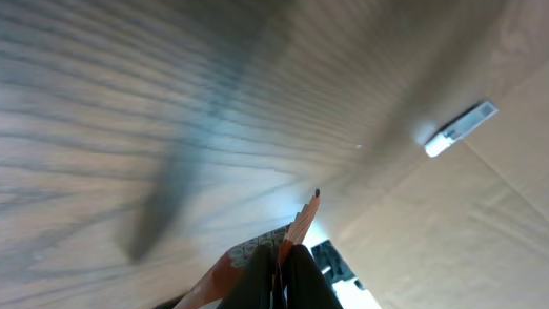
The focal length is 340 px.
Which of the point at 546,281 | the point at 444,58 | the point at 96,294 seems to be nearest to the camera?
the point at 96,294

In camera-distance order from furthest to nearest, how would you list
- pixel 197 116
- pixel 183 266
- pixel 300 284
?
pixel 183 266 → pixel 197 116 → pixel 300 284

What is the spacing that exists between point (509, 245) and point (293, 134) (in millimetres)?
748

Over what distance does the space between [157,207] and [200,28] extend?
10.0 cm

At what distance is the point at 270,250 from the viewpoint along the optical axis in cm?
9.1

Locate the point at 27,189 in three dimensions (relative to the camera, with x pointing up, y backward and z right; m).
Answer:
(-0.011, -0.102, -0.074)

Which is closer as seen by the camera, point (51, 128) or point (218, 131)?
point (51, 128)

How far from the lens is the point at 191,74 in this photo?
0.104 m

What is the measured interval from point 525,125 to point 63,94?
84.3 centimetres

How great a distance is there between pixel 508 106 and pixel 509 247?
299 millimetres

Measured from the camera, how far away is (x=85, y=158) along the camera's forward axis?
107 mm

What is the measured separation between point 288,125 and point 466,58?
20.3 centimetres

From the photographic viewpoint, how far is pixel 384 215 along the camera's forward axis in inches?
32.95

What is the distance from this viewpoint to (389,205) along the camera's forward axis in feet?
2.724

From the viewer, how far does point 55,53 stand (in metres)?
0.074

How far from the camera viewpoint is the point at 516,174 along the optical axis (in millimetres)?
709

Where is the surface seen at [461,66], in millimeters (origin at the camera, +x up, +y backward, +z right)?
(78, -298, 166)

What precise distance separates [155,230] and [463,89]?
14.55 inches

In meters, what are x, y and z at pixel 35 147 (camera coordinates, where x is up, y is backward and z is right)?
(0.002, -0.091, -0.064)

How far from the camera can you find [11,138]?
0.278ft

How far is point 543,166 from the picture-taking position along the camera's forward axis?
688 millimetres

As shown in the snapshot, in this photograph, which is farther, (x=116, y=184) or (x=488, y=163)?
(x=488, y=163)

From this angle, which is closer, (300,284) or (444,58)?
(300,284)
